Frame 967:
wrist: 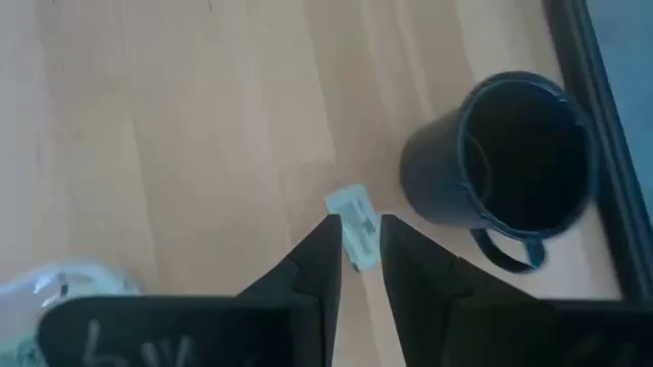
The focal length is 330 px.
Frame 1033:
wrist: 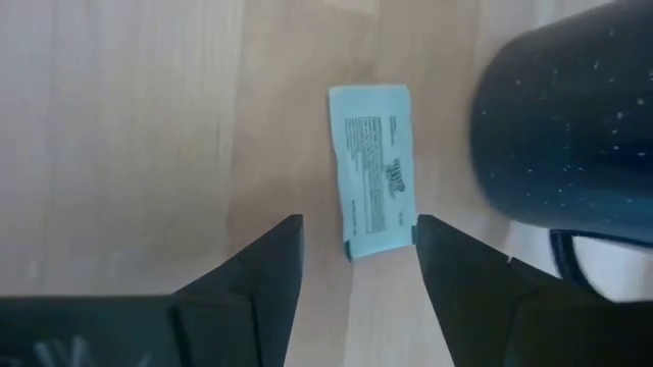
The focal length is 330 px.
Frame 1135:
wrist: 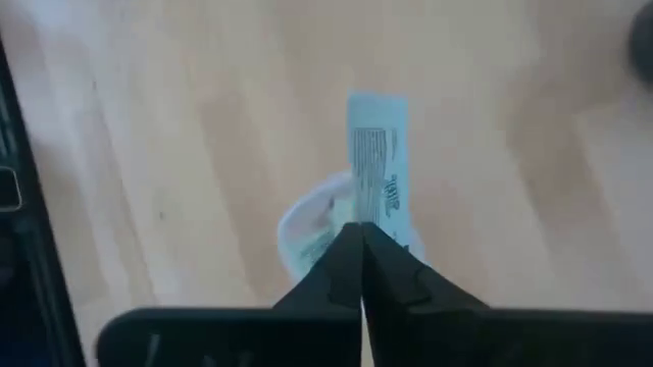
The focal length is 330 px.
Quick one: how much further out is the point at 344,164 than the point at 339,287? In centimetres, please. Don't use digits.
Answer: twenty-one centimetres
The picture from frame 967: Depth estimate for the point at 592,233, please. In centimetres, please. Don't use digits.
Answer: thirty-one centimetres
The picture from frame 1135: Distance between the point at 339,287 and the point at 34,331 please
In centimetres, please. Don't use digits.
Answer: forty-one centimetres
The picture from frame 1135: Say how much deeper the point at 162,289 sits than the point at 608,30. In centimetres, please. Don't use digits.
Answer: seven centimetres
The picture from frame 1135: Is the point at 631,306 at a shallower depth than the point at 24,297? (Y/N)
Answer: Y
